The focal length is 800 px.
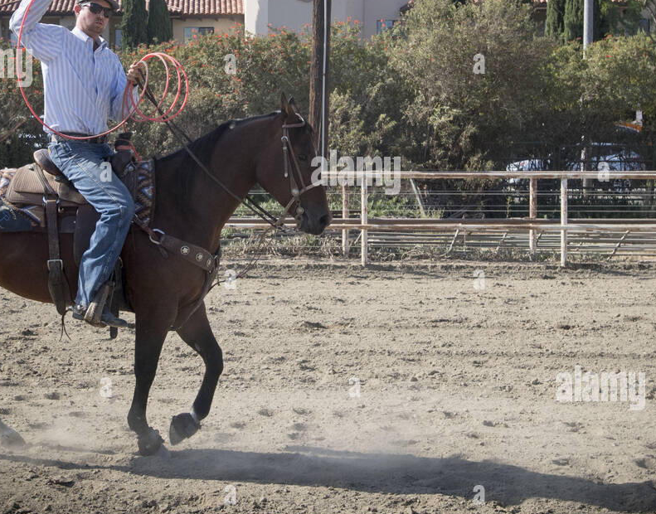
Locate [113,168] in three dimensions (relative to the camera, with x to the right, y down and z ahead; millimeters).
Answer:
(-1304, -539, 4912)

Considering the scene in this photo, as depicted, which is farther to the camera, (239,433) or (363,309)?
(363,309)

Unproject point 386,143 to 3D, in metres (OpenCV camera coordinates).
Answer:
(1.42, -2.80, 19.54)

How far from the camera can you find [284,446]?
5231mm

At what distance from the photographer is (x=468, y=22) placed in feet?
64.8

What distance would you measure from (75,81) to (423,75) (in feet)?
52.5

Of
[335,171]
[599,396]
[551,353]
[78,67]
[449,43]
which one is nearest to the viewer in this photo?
[78,67]

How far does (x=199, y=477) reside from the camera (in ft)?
15.3

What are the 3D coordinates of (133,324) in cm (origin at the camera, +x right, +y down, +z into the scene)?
(-121, 42, 509)

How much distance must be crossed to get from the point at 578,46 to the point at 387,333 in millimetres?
18346

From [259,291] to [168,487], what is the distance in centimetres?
636

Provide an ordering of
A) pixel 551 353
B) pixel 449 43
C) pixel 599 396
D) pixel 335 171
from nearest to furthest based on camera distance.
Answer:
pixel 599 396 → pixel 551 353 → pixel 335 171 → pixel 449 43

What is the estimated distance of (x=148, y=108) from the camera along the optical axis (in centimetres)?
1679

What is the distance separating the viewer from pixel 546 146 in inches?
783

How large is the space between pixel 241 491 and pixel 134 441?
1.14 metres

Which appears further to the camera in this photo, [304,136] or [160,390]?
[160,390]

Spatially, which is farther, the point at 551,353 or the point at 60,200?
the point at 551,353

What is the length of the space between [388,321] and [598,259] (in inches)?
244

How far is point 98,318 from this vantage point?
471 centimetres

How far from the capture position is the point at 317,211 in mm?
4755

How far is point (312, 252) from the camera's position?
14.0 m

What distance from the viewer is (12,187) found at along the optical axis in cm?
495

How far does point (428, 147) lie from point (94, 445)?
15646mm
